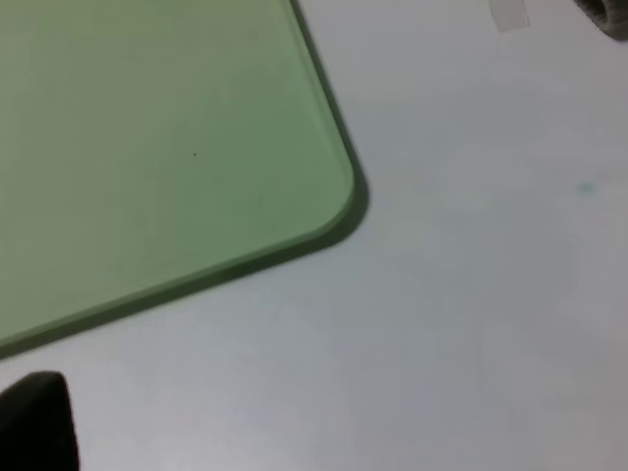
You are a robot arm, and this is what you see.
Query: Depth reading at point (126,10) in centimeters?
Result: 53.0
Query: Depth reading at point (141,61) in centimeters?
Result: 50.4
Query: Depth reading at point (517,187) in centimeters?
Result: 40.9
